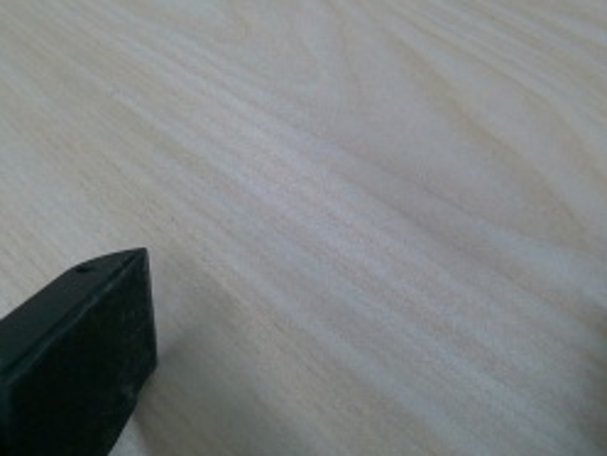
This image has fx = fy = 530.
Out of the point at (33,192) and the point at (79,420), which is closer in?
the point at (79,420)
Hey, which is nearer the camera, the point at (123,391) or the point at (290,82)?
the point at (123,391)
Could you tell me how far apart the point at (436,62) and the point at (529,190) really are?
around 0.041 m
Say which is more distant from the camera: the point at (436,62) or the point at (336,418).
the point at (436,62)
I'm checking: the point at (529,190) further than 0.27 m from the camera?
no
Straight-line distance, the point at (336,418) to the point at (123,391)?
around 0.037 m
